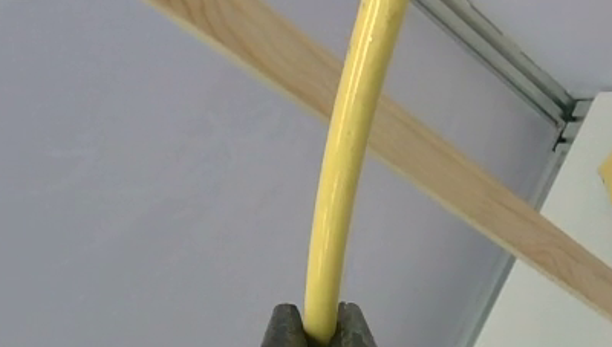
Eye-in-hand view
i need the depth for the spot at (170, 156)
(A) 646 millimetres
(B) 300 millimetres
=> (A) 646 millimetres
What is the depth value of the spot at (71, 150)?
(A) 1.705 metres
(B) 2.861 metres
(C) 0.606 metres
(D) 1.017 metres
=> (C) 0.606 metres
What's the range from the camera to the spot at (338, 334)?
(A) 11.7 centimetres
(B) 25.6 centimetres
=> (A) 11.7 centimetres
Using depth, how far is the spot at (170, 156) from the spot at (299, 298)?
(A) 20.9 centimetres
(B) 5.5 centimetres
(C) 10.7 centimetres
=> (A) 20.9 centimetres
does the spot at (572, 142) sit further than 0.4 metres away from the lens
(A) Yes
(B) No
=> (A) Yes
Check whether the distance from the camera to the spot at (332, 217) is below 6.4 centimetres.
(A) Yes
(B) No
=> (B) No
